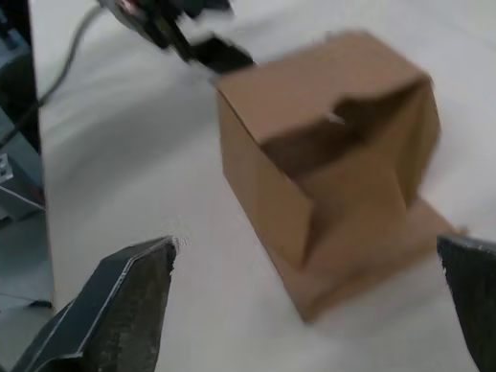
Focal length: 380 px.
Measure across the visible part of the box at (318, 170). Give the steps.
Real span ≈ 12.9 cm
Edge pixels: (245, 211), (436, 107)
Span in the image = √((436 − 245)² + (211 − 107)²) = 217 px
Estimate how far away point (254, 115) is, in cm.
20.6
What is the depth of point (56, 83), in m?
0.375
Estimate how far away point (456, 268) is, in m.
0.093
